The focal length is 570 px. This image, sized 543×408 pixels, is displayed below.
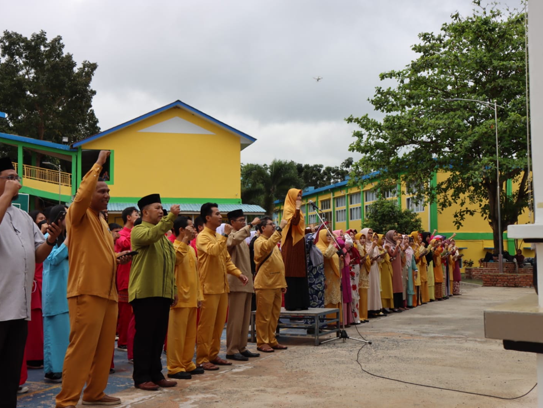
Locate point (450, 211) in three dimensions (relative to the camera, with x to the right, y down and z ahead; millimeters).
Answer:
(11508, 505, 36758)

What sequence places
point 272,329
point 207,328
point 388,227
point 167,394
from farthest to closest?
point 388,227
point 272,329
point 207,328
point 167,394

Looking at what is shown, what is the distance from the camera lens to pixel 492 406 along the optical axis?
5.15m

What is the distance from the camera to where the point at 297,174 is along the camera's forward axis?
38.4 m

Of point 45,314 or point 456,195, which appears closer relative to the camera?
point 45,314

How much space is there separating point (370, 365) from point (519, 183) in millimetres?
22075

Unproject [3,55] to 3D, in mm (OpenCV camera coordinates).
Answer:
(-15998, -8830, 33830)

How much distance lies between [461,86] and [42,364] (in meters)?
21.0

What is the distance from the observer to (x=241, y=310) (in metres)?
7.61

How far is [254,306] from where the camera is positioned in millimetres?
11263

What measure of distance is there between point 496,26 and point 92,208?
21.9 metres

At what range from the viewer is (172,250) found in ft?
19.9

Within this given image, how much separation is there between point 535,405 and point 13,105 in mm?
33400

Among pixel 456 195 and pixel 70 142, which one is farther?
pixel 70 142

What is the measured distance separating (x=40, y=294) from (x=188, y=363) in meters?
1.85

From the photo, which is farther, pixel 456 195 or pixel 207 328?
pixel 456 195

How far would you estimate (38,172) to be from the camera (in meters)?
25.3

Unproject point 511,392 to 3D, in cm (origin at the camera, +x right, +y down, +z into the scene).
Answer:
(238, 186, 567)

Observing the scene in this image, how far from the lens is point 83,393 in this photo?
17.0 ft

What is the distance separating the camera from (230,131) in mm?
27499

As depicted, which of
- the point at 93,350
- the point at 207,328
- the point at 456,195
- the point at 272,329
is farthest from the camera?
the point at 456,195

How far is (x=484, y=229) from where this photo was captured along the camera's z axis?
37059 millimetres

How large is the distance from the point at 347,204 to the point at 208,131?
20.5 metres
